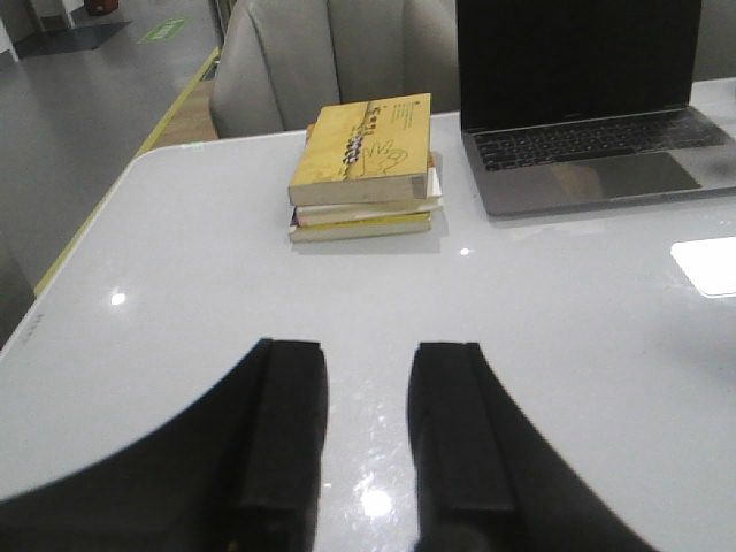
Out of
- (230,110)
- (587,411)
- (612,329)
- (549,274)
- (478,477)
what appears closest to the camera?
(478,477)

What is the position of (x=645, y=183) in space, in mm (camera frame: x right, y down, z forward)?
(296, -72, 609)

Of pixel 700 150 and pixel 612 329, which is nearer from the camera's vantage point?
pixel 612 329

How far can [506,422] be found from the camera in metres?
0.088

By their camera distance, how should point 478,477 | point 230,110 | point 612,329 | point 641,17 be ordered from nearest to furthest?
point 478,477, point 612,329, point 641,17, point 230,110

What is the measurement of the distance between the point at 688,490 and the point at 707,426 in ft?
0.178

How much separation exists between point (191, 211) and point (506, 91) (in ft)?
1.421

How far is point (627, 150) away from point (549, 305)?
0.290 metres

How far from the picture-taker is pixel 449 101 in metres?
1.018

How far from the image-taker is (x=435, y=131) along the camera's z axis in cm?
79.9

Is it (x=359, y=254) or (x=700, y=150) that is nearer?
(x=359, y=254)

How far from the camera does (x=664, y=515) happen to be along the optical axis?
334 millimetres

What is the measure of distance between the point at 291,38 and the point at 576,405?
2.841 ft

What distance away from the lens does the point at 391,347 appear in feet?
1.543

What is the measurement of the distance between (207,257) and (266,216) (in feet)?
0.294

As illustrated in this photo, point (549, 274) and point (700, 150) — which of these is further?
point (700, 150)

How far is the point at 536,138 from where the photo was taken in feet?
2.376

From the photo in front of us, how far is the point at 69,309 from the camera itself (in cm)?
56.4

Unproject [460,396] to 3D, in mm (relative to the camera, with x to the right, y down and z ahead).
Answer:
(15, 24, 95)

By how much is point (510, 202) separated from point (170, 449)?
57.1cm

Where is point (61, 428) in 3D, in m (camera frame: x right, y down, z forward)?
(-0.239, 0.138, 0.442)

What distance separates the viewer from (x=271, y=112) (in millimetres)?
1058

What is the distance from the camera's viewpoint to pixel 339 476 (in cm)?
38.1
